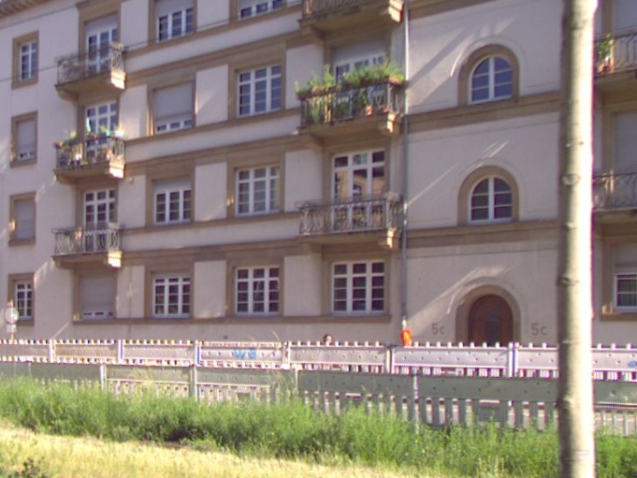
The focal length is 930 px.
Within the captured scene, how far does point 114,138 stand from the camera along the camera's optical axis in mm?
32712

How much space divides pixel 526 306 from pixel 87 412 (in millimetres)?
13878

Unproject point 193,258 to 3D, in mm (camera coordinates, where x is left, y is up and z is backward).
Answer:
(4224, -608, -31192)

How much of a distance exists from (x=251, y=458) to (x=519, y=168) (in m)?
15.6

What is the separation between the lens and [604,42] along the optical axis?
8.80 feet

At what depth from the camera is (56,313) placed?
113ft

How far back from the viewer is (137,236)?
32606 mm

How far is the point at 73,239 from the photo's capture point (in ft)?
113

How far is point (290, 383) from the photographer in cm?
1561

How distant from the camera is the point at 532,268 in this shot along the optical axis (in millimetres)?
25238

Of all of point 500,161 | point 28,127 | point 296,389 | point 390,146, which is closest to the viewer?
point 296,389

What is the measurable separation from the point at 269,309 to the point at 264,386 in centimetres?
1382

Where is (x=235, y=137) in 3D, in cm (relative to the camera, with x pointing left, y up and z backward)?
(274, 323, -3072)

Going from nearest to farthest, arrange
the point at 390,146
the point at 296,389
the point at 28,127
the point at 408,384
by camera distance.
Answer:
the point at 408,384
the point at 296,389
the point at 390,146
the point at 28,127

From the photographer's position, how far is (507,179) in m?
25.8

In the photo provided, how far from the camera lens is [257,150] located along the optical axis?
30173 mm

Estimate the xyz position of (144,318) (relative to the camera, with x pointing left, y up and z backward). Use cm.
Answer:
(608, -269, -3215)

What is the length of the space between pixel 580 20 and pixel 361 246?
25197 mm

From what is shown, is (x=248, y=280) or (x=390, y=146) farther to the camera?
(x=248, y=280)

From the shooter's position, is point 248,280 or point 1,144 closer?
point 248,280

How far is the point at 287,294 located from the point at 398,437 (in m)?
16.9

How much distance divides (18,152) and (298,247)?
14.4m

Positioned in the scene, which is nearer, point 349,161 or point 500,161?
point 500,161
